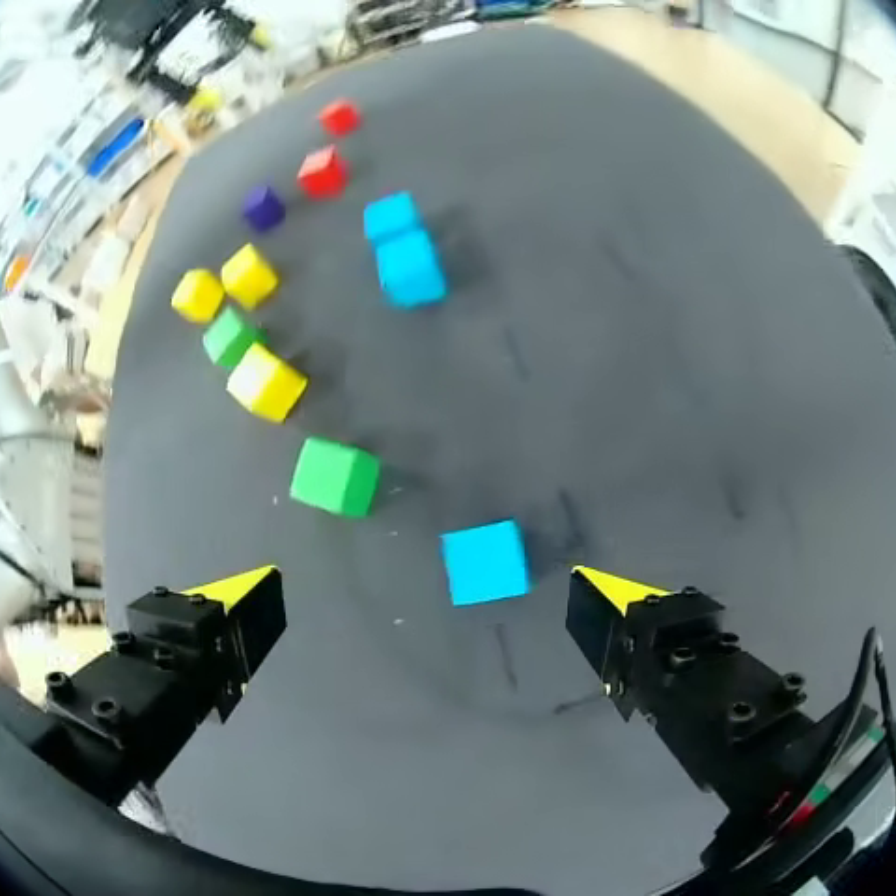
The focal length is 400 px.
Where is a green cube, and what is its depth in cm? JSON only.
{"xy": [338, 475], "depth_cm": 17.4}
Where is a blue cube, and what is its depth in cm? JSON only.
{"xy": [484, 559], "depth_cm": 14.7}
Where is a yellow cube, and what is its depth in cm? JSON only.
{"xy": [267, 387], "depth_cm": 20.5}
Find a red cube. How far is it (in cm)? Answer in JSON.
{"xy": [322, 176], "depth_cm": 27.3}
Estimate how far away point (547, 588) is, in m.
0.16
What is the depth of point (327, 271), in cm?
25.8
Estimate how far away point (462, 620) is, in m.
0.17
